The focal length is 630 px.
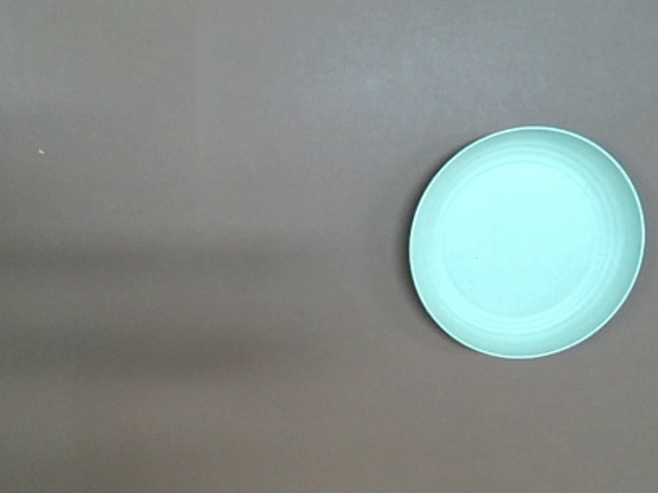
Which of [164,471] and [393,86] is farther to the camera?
[164,471]

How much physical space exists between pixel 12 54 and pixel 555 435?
66.8 cm

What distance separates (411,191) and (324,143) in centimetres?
9.7

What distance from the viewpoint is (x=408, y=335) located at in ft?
2.10

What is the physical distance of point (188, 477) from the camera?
66.5 centimetres

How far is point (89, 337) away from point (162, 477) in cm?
17.4

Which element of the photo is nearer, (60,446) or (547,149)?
(547,149)

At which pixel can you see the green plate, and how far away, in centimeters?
[529,240], 62.1 centimeters

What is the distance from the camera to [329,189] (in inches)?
24.32

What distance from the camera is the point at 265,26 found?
595mm

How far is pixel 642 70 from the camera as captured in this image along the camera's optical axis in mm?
600

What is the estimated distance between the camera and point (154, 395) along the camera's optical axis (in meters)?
0.65

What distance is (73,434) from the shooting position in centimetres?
65.8

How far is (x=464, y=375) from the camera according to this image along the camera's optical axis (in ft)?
2.12

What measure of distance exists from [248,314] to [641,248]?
388 millimetres

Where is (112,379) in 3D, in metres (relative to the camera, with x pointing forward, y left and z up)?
(0.648, 0.230, -0.141)

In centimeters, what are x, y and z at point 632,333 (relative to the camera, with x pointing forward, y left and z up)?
(63.7, -30.8, -8.9)
